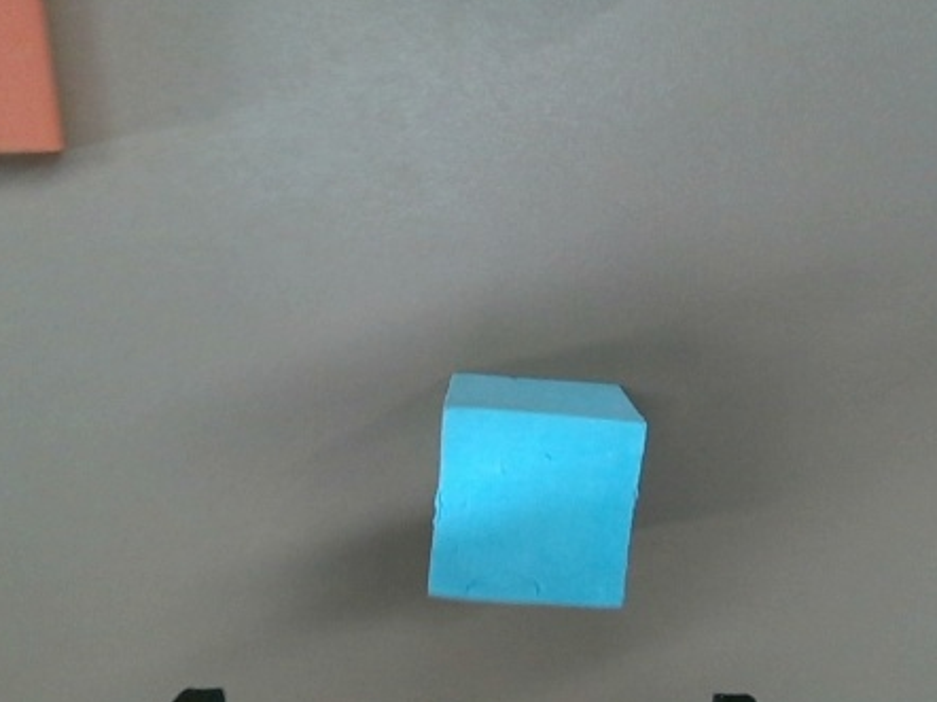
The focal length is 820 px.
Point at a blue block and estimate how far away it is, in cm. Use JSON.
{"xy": [543, 454], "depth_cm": 24.3}
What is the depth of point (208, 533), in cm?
30.3
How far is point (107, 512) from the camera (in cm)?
29.9
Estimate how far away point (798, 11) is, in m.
0.28
